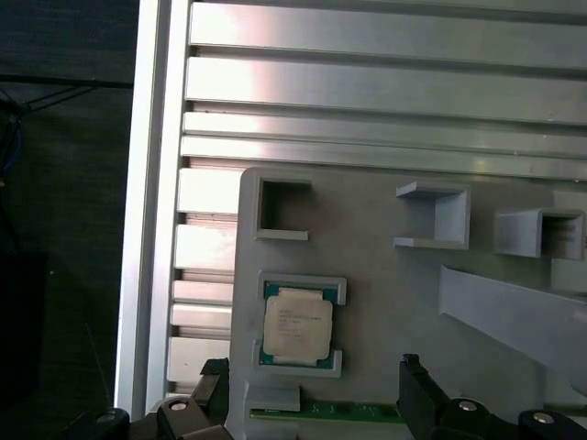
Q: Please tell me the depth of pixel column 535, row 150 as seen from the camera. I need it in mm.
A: 257 millimetres.
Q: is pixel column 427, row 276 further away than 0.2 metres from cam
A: Yep.
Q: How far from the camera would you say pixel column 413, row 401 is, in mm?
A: 123 millimetres.
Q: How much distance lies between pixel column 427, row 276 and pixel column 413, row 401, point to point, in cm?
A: 13.9 centimetres.
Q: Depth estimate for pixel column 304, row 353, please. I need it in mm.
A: 234 millimetres.
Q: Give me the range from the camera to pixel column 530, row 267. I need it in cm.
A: 25.0 centimetres.
